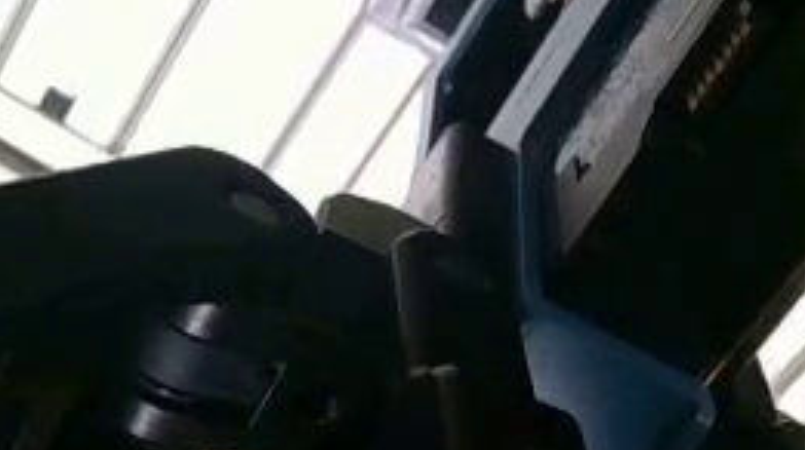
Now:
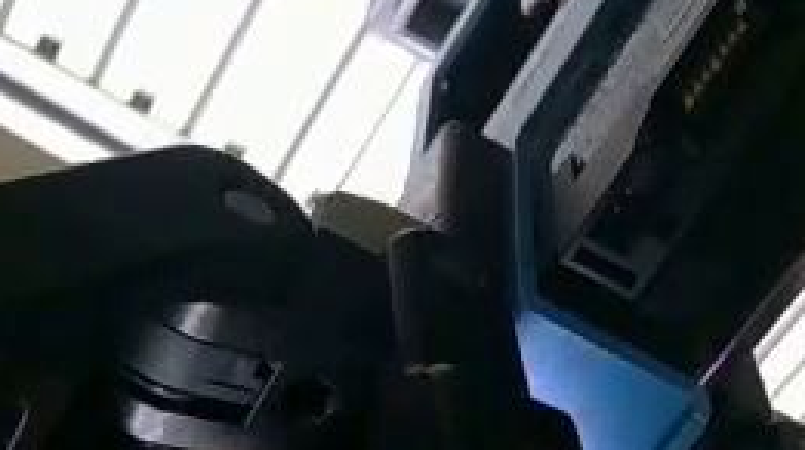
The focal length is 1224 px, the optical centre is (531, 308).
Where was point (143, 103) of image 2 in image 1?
[58, 118]
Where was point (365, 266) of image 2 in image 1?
on the gripper
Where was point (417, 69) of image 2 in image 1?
[429, 69]
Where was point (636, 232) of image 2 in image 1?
moved
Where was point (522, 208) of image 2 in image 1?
moved
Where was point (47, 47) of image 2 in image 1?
out of view
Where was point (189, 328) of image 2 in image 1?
moved
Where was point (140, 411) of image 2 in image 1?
on the gripper
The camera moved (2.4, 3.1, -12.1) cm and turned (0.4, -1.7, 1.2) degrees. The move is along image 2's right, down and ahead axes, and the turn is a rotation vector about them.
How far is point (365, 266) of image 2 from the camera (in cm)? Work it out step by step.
Match in image 1: it moves with the camera, so can't triangulate
Depth by eye ~ 11.7 cm
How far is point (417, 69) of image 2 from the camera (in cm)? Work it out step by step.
Match in image 1: (429, 69)
Lens distortion: small
Without the rotation = (429, 69) rotated by (-0.4, 1.7, -1.2) degrees = (461, 80)
Parallax in x = 461 - 417 = 44 px
Pixels from centre = 461 - 531 = -70 px
Depth = (focal length * move right - pixels from centre * move ahead) / parallax = (1224 * 2.4 - (-70) * (-12.1)) / 44 = (2937.6 - 847) / 44 = 2090.6 / 44 = 47.5 cm
